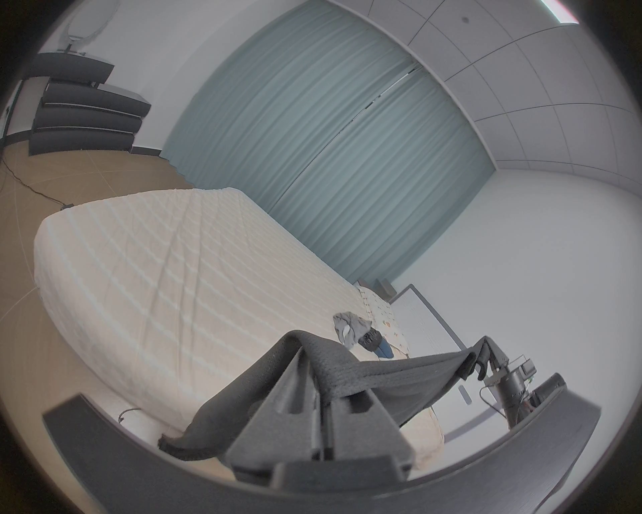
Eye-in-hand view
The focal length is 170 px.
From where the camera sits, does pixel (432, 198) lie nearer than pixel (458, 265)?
Nope
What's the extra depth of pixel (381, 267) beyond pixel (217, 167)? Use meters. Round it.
0.5 m
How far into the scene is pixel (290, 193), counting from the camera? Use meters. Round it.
1.7 m
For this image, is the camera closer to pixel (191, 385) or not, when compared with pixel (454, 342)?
Yep
